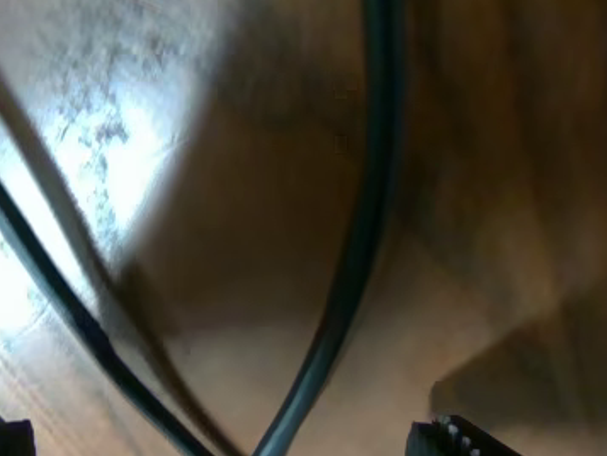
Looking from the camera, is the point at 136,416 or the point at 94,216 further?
the point at 136,416

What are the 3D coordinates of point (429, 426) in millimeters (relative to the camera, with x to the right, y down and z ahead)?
(22, 35, 100)

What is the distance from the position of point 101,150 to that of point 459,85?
5.4 centimetres

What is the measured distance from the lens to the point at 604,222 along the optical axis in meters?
0.085

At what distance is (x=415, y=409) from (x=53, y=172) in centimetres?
7.7

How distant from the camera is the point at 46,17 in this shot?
0.077 m

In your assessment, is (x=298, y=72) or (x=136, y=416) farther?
(x=136, y=416)

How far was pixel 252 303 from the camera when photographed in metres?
0.096

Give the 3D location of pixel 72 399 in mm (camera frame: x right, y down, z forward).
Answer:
(-50, 37, 113)

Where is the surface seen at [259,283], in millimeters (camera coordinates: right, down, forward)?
(-8, 10, 95)

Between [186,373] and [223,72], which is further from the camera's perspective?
[186,373]

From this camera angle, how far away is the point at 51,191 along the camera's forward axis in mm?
89

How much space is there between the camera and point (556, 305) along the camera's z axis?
9.2 cm

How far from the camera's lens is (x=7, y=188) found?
9.0 centimetres

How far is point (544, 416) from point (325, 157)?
61mm

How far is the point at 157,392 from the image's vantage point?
0.109 metres

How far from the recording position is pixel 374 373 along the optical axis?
10.1 cm

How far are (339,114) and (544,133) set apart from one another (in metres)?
0.027

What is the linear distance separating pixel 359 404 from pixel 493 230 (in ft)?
0.135

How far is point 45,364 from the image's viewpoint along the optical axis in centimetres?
10.8

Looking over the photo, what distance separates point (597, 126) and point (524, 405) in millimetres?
50
